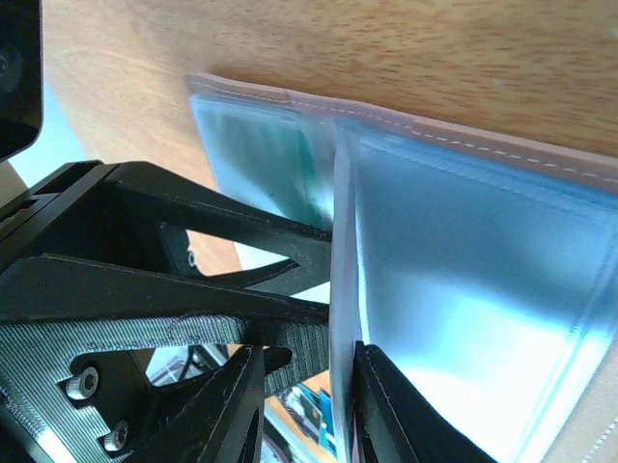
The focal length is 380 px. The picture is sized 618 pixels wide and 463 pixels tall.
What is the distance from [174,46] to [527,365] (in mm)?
166

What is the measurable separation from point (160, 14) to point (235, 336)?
13.3cm

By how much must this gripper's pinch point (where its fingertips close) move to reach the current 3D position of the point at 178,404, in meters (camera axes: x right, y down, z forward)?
(-0.037, 0.016, 0.011)

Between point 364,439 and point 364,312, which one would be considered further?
point 364,312

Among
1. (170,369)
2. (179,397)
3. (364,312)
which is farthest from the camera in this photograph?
(170,369)

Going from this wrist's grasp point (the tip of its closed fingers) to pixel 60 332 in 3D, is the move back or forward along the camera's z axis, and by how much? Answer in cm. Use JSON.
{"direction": "back", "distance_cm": 2.1}

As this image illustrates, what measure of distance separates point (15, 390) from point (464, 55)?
0.11 m

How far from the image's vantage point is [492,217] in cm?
8.1

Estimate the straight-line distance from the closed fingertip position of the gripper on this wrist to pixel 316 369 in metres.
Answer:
0.006

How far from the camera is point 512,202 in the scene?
0.08 meters

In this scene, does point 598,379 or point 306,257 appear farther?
point 306,257

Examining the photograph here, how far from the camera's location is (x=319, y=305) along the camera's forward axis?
0.313ft

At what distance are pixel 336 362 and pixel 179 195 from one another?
72 mm

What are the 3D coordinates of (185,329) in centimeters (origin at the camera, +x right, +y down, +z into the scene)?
(-2.6, 2.2, 8.3)

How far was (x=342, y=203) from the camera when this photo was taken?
106 mm

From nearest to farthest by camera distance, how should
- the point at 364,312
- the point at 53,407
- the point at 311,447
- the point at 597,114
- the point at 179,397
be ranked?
the point at 597,114 → the point at 53,407 → the point at 179,397 → the point at 364,312 → the point at 311,447

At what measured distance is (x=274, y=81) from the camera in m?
0.12

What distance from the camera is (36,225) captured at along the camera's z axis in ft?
0.32

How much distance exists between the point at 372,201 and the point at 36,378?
0.09m

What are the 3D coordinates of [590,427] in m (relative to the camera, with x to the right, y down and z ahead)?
(0.071, 0.050, 0.094)

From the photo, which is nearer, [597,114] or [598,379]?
[597,114]

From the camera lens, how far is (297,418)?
1.085ft

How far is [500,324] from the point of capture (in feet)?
0.31

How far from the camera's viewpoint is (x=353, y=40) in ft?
0.29

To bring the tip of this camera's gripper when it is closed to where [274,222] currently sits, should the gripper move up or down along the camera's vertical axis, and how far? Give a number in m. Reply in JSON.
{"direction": "up", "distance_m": 0.036}

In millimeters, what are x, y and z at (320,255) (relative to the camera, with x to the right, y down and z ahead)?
(5, 9, 127)
